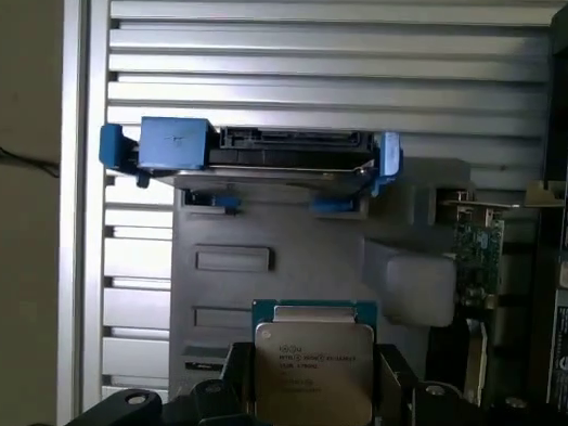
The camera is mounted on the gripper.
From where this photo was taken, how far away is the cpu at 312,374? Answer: 13.5 cm, roughly.
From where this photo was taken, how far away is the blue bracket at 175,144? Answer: 16.2 cm, roughly.
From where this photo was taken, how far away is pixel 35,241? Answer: 116.4 cm, roughly.
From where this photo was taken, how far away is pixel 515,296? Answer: 31.0 cm, roughly.
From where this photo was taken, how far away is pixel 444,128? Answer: 31.5 cm, roughly.
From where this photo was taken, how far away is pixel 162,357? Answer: 32.1 cm, roughly.
